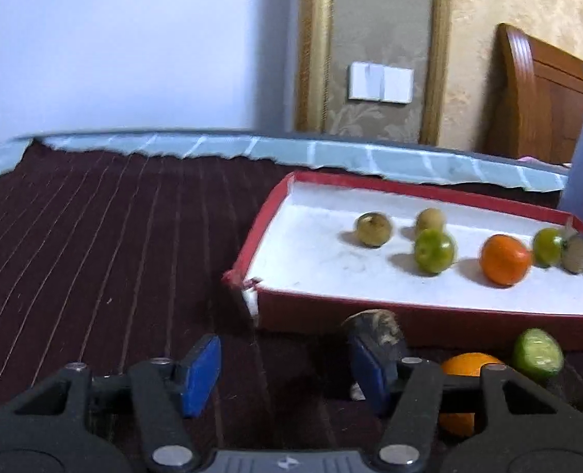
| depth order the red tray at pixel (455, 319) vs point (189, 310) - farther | Point (189, 310). |
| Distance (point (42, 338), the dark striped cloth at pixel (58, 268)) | 3.2in. |
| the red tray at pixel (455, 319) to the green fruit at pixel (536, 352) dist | 2.0in. |
